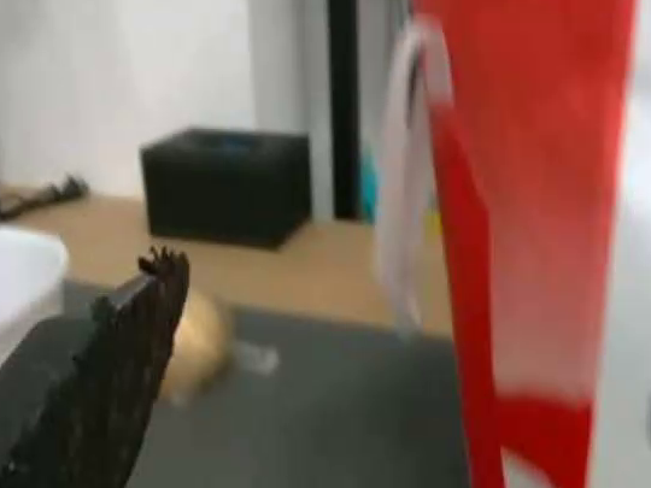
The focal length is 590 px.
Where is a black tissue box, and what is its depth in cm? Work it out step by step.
Pixel: (226, 187)
Endpoints: (144, 183), (310, 192)
Size in pixels = √((310 - 144)² + (192 - 183)²) = 166 px
Physical size ≈ 22.8 cm
Distance from the camera = focal length × physical size / size in pixels = 590 × 22.8 / 166 = 81.0 cm
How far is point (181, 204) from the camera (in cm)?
80.1
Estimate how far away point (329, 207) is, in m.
1.082
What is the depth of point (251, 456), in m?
0.472
